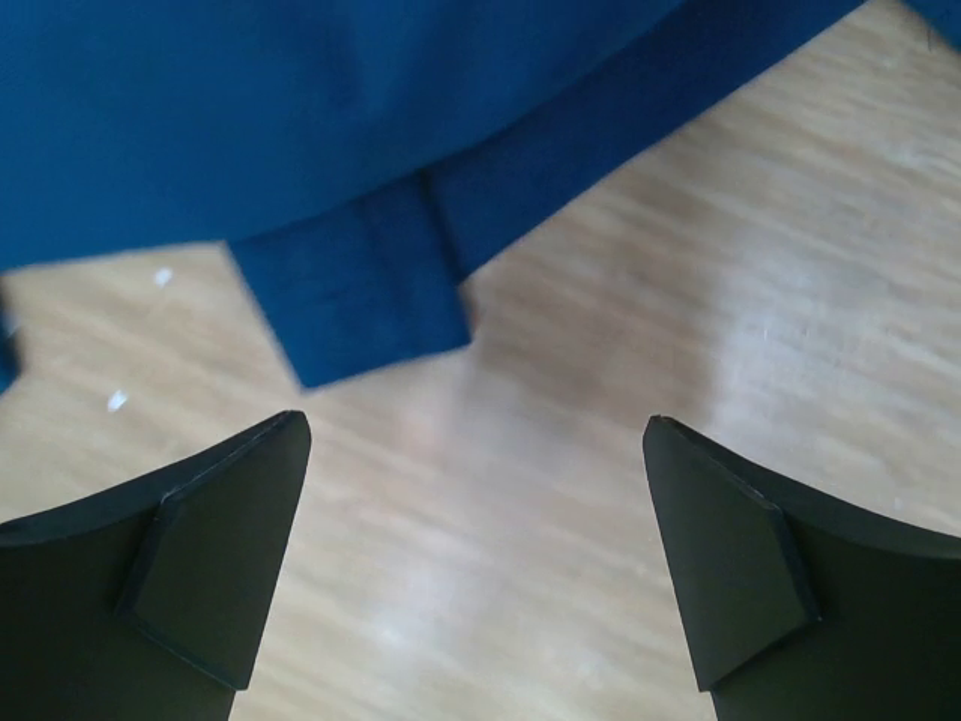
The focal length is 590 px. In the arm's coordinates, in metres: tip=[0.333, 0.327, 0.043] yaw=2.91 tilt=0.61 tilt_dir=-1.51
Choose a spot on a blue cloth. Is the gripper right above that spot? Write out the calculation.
Blue cloth: at (272, 113)
Going straight down, the gripper lands at: (489, 398)
Gap right in the picture ~ -0.053 m
Gap up in the picture ~ 0.077 m
Picture right, in the arm's axes = (cos(yaw), sin(yaw)) = (cos(2.91), sin(2.91)) = (-0.973, 0.230)
Picture up, in the arm's axes = (-sin(yaw), cos(yaw)) = (-0.230, -0.973)
Move = gap right * picture right + gap up * picture up = -0.053 * (-0.973, 0.230) + 0.077 * (-0.230, -0.973) = (0.034, -0.087) m
Goal = tip + move = (0.333, 0.327) + (0.034, -0.087) = (0.367, 0.240) m
Distance to move = sqrt(0.034**2 + (-0.087)**2) = 0.093 m
Lined up (within 0.02 m)? 0.093 >= 0.02, so no
